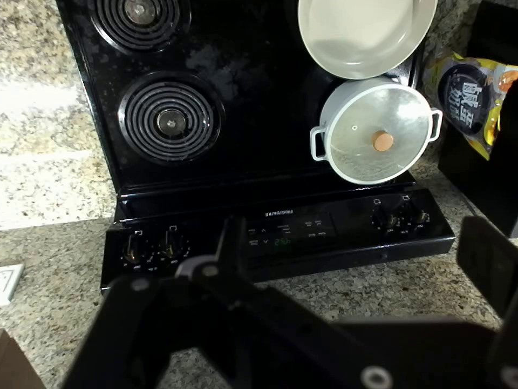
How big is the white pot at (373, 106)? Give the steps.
Physical size ≈ 22.8 cm
Edges: (344, 179), (403, 85)
Size in pixels = √((403 - 344)² + (179 - 85)²) = 111 px
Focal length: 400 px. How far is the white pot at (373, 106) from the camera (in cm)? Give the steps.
Depth = focal length · physical size / size in pixels = 400 · 22.8 / 111 = 82.2 cm
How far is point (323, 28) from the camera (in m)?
0.795
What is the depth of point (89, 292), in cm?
83.7
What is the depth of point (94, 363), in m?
0.080
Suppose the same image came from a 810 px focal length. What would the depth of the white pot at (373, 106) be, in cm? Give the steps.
Depth = focal length · physical size / size in pixels = 810 · 22.8 / 111 = 166.4 cm
